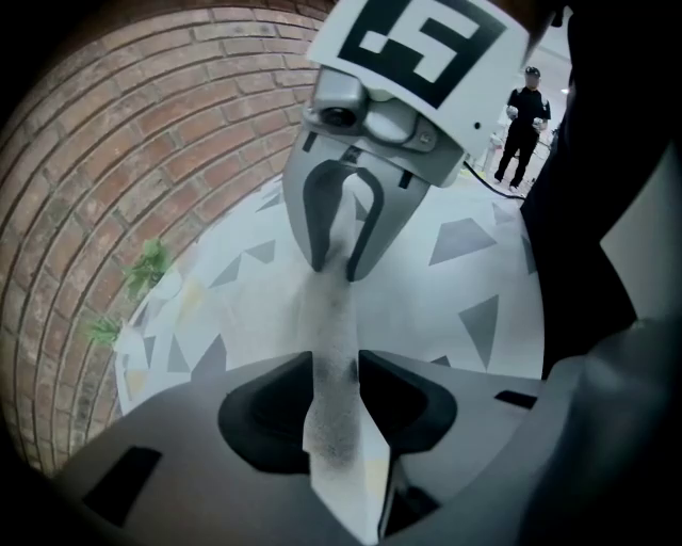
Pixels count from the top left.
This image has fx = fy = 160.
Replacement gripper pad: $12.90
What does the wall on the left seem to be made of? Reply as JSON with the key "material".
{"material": "brick"}
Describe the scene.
A wide-angle view shows a grey gripper at the bottom and another grey gripper with a black-and-white marker facing it, above a pale surface with geometric shapes. A reddish wall curves along the left with some green leaves near it. Someone in dark clothes stands in the background at the upper right.
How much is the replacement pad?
$12.90
Tell me the distance between the camera and the spot at (484, 288). Reply in plain English.
Looking through the camera, the spot at (484, 288) is about 138 millimeters away.
how far between the point at (326, 319) and the spot at (457, 298)
Reply in plain English.
The 3D distance between the point at (326, 319) and the spot at (457, 298) comes to 132 millimeters.
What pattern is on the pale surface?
Scattered grey geometric shapes
